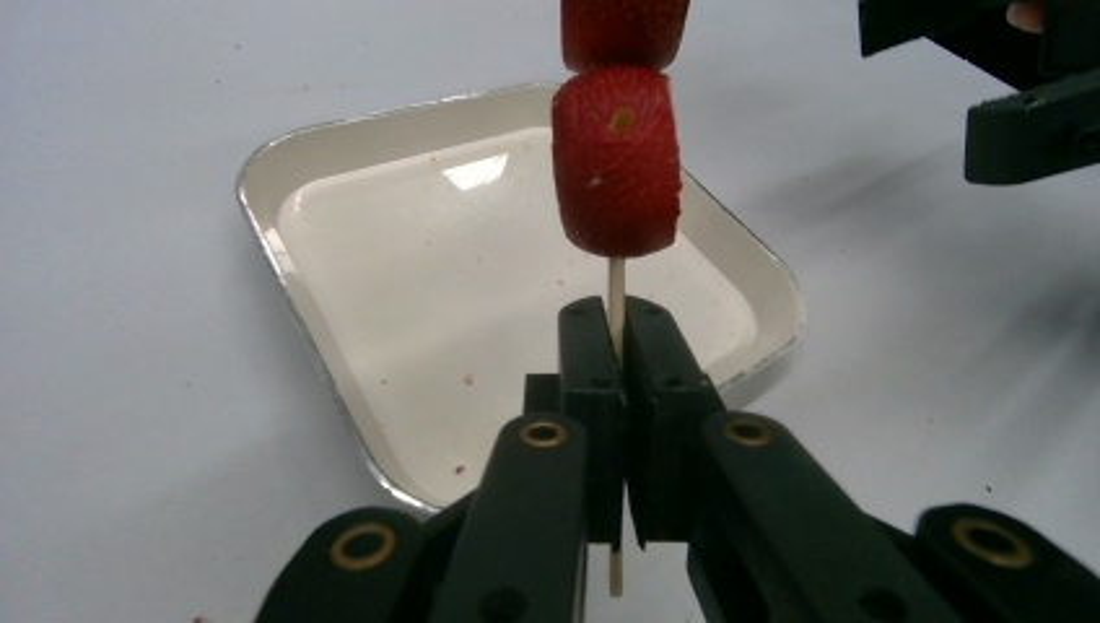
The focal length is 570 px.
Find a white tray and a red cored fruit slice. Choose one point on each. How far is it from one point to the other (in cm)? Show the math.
White tray: pixel (398, 201), depth ≈ 20.4 cm
Red cored fruit slice: pixel (616, 149), depth ≈ 7.7 cm
Offset in the image plane ≈ 6.7 cm
Depth offset = 20.4 - 7.7 = 12.7 cm
Straight-line distance = sqrt(offset in the image plane^2 + depth offset^2) = sqrt(6.7^2 + 12.7^2) = 14.4 cm
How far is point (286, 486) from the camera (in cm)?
14.0
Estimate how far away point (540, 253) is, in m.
0.201
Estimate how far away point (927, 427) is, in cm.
18.9
